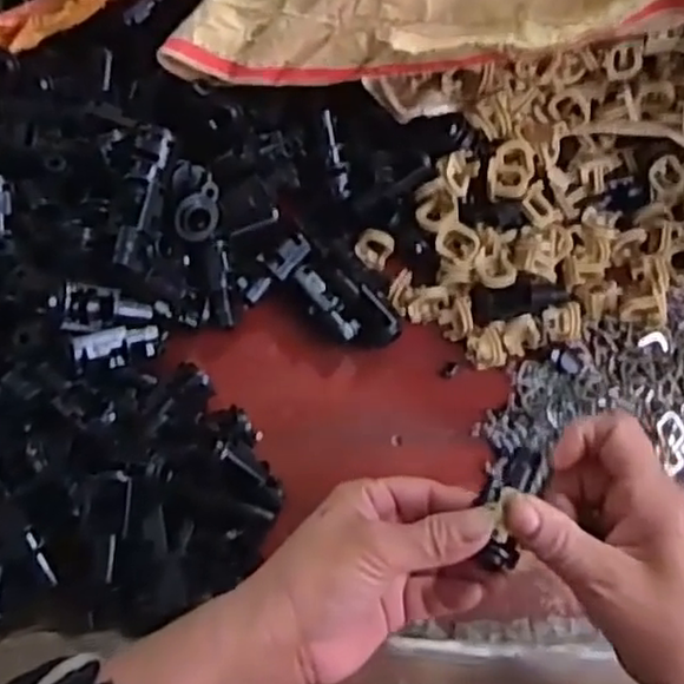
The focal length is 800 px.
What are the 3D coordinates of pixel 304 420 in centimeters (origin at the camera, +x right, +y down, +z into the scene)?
(-2.2, 4.5, 47.0)

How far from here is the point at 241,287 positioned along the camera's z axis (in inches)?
18.62

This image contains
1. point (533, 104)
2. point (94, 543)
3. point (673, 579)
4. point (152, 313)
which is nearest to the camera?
point (673, 579)

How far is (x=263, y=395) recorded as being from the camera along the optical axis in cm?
47.3

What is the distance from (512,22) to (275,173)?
157 millimetres

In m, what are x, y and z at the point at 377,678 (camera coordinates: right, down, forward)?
(0.018, 0.170, 0.419)

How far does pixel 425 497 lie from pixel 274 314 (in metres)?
0.162

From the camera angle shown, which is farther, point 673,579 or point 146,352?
point 146,352

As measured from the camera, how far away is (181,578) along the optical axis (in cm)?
41.3

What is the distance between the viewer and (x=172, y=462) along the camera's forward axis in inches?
17.05

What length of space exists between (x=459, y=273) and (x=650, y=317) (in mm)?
119

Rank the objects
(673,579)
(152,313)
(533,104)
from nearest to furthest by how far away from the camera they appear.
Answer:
(673,579) < (152,313) < (533,104)

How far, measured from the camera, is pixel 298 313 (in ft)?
1.589

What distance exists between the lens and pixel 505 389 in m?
0.484

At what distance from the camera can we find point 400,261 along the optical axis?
0.497 metres

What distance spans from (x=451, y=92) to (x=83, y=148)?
226 mm

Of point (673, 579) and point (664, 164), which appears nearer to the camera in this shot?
point (673, 579)

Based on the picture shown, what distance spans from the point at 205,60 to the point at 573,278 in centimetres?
25.9

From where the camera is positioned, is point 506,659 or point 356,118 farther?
point 356,118

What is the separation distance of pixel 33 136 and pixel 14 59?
5.4 centimetres

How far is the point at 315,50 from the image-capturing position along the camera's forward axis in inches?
17.90

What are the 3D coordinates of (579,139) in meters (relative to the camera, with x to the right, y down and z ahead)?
(0.154, -0.132, 0.517)

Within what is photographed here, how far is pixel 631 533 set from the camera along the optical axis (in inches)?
12.97
